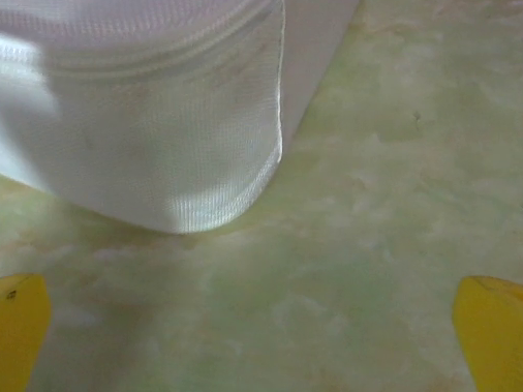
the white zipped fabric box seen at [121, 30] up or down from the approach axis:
up
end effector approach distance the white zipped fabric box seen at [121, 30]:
2.8 centimetres
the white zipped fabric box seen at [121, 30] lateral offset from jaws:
3.1 centimetres left
